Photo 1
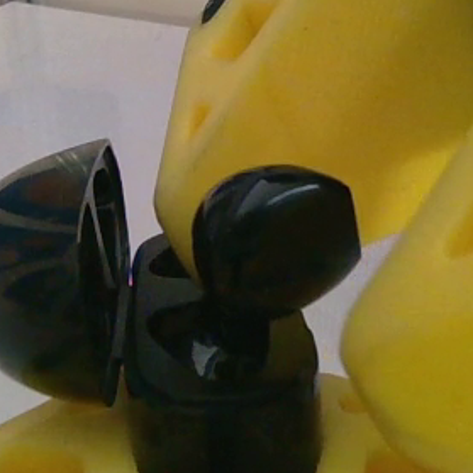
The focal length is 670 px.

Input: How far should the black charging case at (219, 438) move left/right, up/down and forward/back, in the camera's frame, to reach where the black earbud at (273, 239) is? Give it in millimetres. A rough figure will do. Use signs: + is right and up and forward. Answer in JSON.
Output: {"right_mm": 5, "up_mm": 18, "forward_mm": 2}
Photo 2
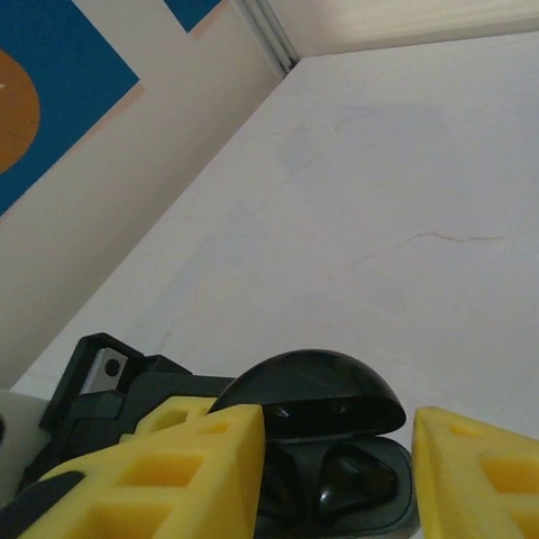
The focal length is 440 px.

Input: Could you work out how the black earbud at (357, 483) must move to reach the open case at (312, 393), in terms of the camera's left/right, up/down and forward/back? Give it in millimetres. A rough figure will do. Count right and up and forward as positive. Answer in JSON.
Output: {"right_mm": -9, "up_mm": 18, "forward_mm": 2}
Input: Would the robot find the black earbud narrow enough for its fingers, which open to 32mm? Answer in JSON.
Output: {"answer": true}
